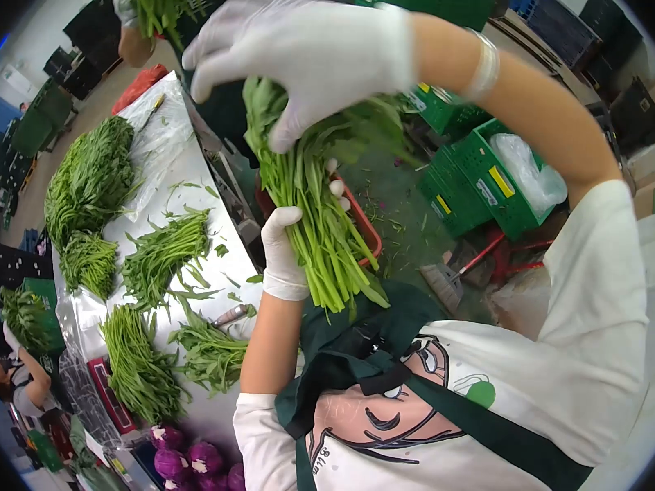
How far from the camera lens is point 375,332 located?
0.925 feet

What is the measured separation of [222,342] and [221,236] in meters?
0.274

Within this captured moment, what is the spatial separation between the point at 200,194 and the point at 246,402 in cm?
58.0

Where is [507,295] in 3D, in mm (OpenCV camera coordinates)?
(935, 256, 1046)

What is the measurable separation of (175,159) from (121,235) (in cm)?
33.9

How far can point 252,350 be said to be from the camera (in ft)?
1.028

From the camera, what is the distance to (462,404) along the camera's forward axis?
16.7 cm

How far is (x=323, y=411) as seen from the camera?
0.234 m

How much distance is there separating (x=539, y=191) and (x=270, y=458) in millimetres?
964

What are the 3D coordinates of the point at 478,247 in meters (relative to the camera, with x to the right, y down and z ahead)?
(0.957, 0.008, 1.393)

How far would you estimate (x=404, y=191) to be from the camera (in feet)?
4.729

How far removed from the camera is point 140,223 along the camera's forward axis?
2.166 feet

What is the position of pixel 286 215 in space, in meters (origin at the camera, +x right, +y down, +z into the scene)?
(-0.040, -0.029, 0.244)

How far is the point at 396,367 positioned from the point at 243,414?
0.735ft

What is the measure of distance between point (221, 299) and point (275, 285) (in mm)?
386

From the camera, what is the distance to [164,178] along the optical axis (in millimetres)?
676

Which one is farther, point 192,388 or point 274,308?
point 192,388

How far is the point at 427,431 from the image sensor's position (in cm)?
16.3

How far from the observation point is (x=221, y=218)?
2.091 ft
